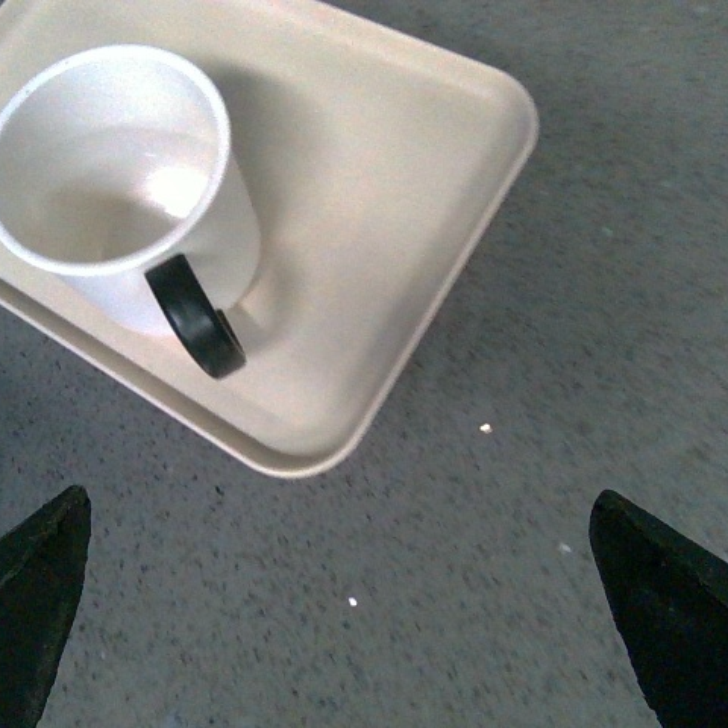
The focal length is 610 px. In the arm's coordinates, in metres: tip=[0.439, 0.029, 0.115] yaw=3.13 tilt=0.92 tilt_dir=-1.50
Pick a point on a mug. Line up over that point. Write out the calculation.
Mug: at (111, 182)
Going straight down, the gripper lands at: (345, 575)
Gap right in the image ≈ -0.112 m
Gap up in the image ≈ 0.180 m
Image right, in the arm's axes = (cos(yaw), sin(yaw)) = (cos(3.13), sin(3.13)) = (-1.000, 0.012)
Image up, in the arm's axes = (-sin(yaw), cos(yaw)) = (-0.012, -1.000)
Move = gap right × image right + gap up × image up = -0.112 × (-1.000, 0.012) + 0.180 × (-0.012, -1.000) = (0.110, -0.181) m
Target = tip + move = (0.439, 0.029) + (0.110, -0.181) = (0.549, -0.152) m
Length of the move = √(0.110² + (-0.181)²) = 0.212 m
Lined up to begin with (within 0.02 m)? 0.212 ≥ 0.02, so no
